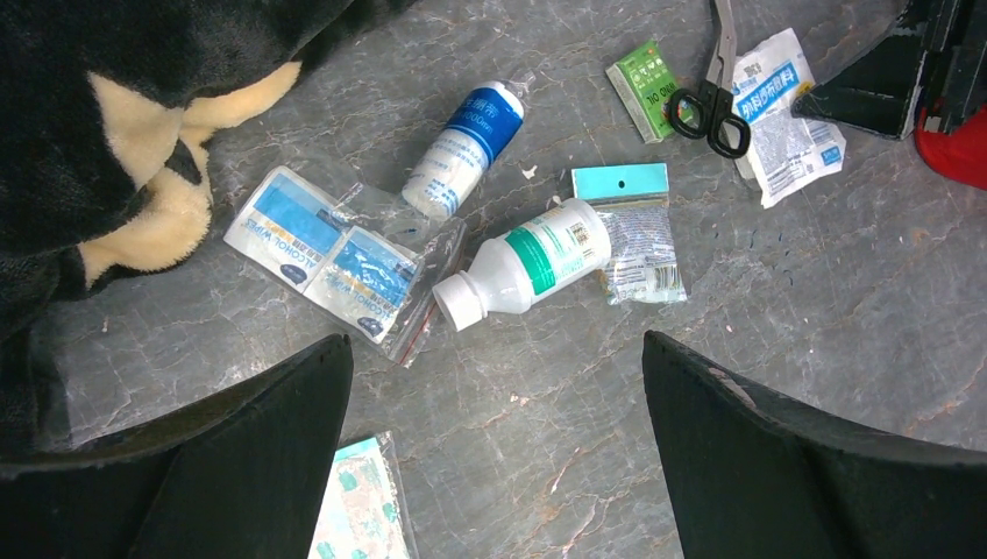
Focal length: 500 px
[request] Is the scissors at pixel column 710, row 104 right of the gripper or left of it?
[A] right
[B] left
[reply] [A] right
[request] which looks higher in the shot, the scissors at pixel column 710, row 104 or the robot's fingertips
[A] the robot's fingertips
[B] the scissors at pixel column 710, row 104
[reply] [B] the scissors at pixel column 710, row 104
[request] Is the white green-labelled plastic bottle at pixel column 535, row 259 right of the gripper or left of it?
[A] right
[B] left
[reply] [A] right
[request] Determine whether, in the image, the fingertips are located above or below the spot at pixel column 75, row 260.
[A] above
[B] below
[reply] [B] below
